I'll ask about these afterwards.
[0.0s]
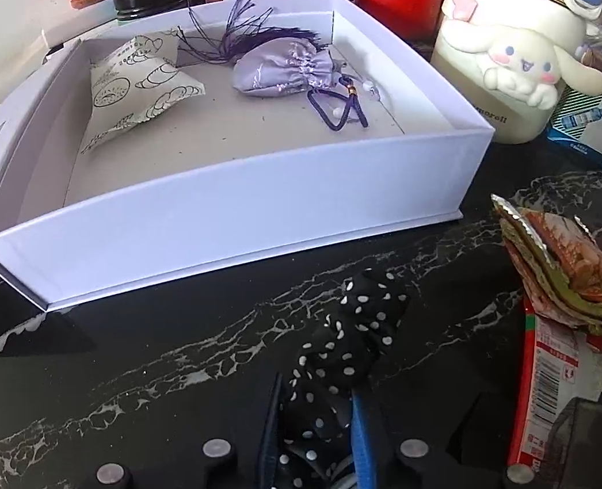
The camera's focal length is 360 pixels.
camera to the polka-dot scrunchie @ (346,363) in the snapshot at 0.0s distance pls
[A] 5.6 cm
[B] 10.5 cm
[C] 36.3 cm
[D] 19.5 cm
B

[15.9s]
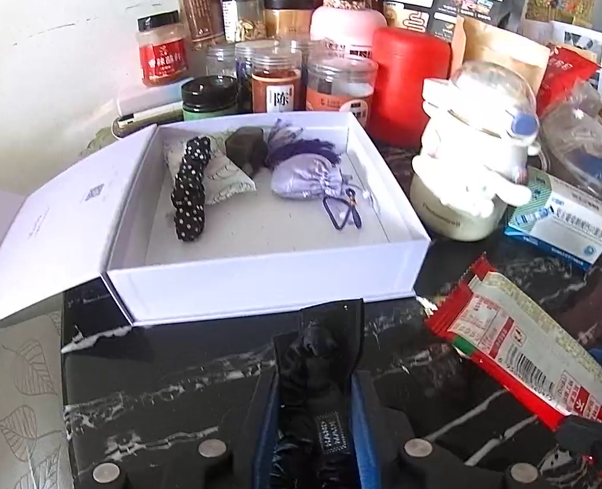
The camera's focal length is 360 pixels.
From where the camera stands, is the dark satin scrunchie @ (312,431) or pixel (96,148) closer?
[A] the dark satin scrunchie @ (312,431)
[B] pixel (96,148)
A

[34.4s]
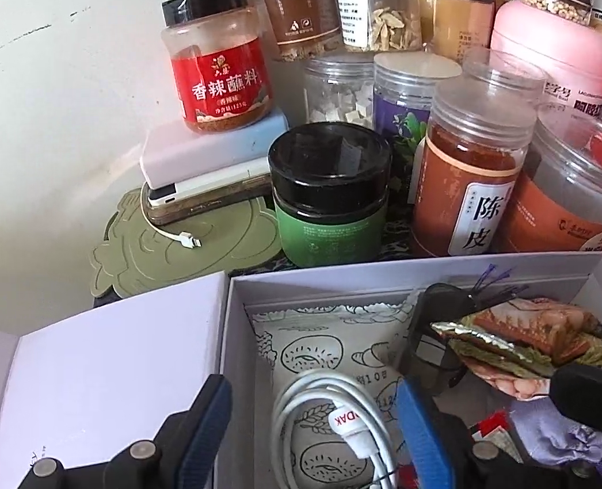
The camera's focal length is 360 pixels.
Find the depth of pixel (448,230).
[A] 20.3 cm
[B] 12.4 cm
A

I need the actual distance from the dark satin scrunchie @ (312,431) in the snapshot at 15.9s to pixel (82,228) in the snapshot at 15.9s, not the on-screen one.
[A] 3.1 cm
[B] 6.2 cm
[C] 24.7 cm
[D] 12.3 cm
C

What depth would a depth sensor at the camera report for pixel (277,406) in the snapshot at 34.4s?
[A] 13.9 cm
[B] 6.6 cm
A

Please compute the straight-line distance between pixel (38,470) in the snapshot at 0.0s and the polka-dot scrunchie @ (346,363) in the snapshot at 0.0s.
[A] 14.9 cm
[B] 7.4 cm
A

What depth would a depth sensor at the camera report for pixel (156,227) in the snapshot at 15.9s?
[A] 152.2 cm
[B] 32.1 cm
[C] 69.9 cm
B

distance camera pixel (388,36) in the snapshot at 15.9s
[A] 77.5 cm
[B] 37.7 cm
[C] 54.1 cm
B

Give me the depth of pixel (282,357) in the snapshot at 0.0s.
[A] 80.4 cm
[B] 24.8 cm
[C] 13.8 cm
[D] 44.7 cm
C

